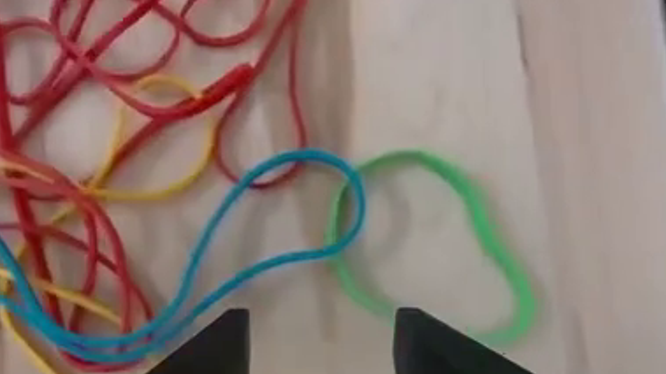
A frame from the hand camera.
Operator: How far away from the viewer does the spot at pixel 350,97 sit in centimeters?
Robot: 17.1 centimetres
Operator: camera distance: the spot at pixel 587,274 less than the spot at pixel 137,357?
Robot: no
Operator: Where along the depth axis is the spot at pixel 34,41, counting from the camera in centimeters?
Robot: 15.7 centimetres
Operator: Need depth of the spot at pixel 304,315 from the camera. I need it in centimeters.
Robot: 15.8 centimetres
